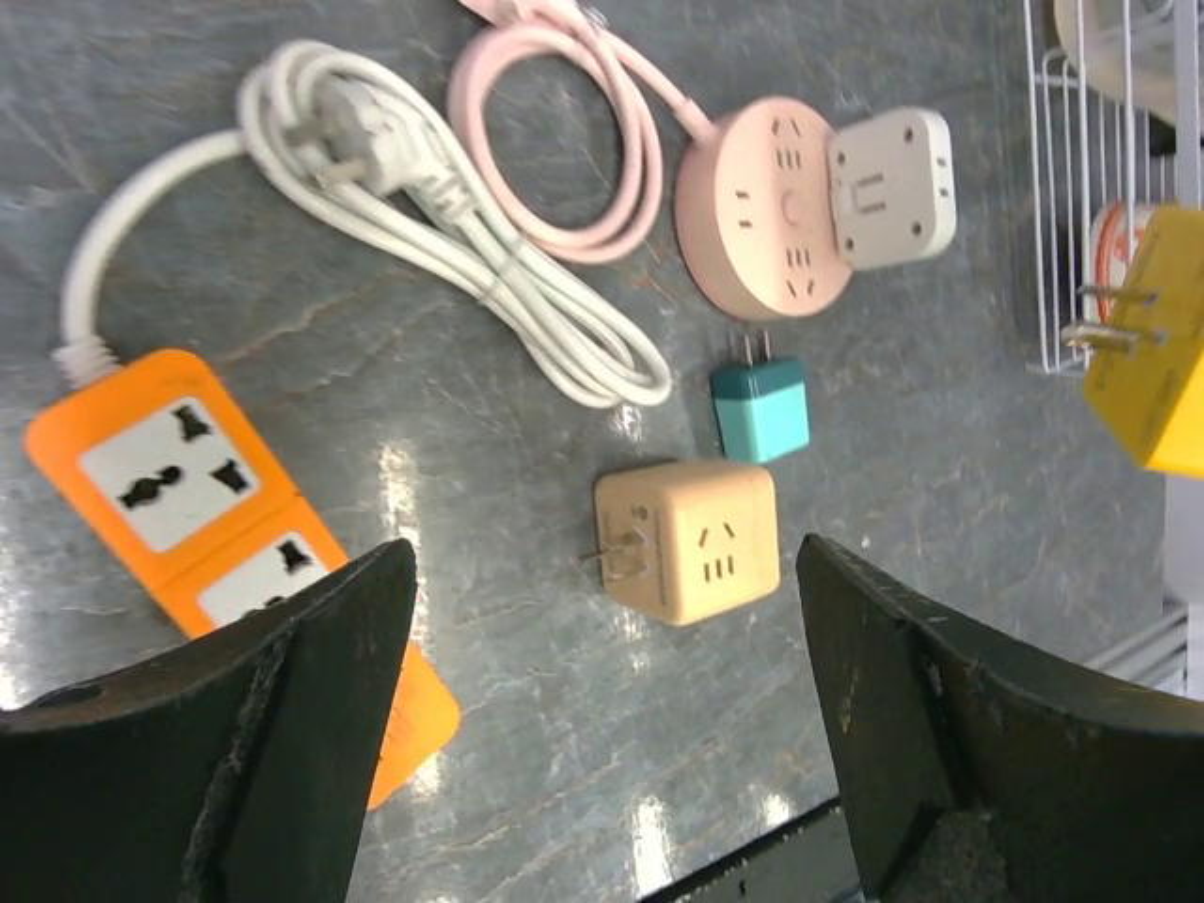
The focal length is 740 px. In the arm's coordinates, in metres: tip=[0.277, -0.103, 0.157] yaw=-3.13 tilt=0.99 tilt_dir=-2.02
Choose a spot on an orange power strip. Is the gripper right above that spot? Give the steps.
Orange power strip: at (153, 450)
Where the gripper would land: (384, 495)
Gap right in the image: about -0.074 m
Gap up in the image: about 0.019 m
Image right, in the arm's axes = (cos(yaw), sin(yaw)) = (cos(-3.13), sin(-3.13)) = (-1.000, -0.012)
Image up, in the arm's axes = (-sin(yaw), cos(yaw)) = (0.012, -1.000)
Move = gap right * image right + gap up * image up = -0.074 * (-1.000, -0.012) + 0.019 * (0.012, -1.000) = (0.074, -0.018) m
New position = tip + move = (0.277, -0.103) + (0.074, -0.018) = (0.351, -0.121) m
Distance to move = sqrt(0.074^2 + (-0.018)^2) = 0.076 m
Lined up (within 0.02 m)? 0.076 >= 0.02, so no
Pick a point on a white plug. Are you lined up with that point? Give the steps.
White plug: at (888, 160)
Where the gripper would land: (384, 495)
Gap right in the image: about 0.204 m
Gap up in the image: about 0.143 m
Image right, in the arm's axes = (cos(yaw), sin(yaw)) = (cos(-3.13), sin(-3.13)) = (-1.000, -0.012)
Image up, in the arm's axes = (-sin(yaw), cos(yaw)) = (0.012, -1.000)
Move = gap right * image right + gap up * image up = 0.204 * (-1.000, -0.012) + 0.143 * (0.012, -1.000) = (-0.202, -0.145) m
New position = tip + move = (0.277, -0.103) + (-0.202, -0.145) = (0.075, -0.248) m
Distance to move = sqrt((-0.202)^2 + (-0.145)^2) = 0.249 m
Lined up (within 0.02 m)? 0.249 >= 0.02, so no
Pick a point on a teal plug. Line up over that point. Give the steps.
Teal plug: at (759, 396)
Where the gripper would land: (384, 495)
Gap right in the image: about 0.166 m
Gap up in the image: about 0.040 m
Image right, in the arm's axes = (cos(yaw), sin(yaw)) = (cos(-3.13), sin(-3.13)) = (-1.000, -0.012)
Image up, in the arm's axes = (-sin(yaw), cos(yaw)) = (0.012, -1.000)
Move = gap right * image right + gap up * image up = 0.166 * (-1.000, -0.012) + 0.040 * (0.012, -1.000) = (-0.166, -0.042) m
New position = tip + move = (0.277, -0.103) + (-0.166, -0.042) = (0.111, -0.145) m
Distance to move = sqrt((-0.166)^2 + (-0.042)^2) = 0.171 m
Lined up before the move (within 0.02 m)? 0.171 >= 0.02, so no
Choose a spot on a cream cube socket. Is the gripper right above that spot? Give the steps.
Cream cube socket: at (687, 531)
Where the gripper would land: (384, 495)
Gap right in the image: about 0.100 m
Gap up in the image: about -0.014 m
Image right, in the arm's axes = (cos(yaw), sin(yaw)) = (cos(-3.13), sin(-3.13)) = (-1.000, -0.012)
Image up, in the arm's axes = (-sin(yaw), cos(yaw)) = (0.012, -1.000)
Move = gap right * image right + gap up * image up = 0.100 * (-1.000, -0.012) + (-0.014) * (0.012, -1.000) = (-0.100, 0.013) m
New position = tip + move = (0.277, -0.103) + (-0.100, 0.013) = (0.177, -0.090) m
Distance to move = sqrt((-0.100)^2 + 0.013^2) = 0.101 m
Lined up (within 0.02 m)? 0.101 >= 0.02, so no
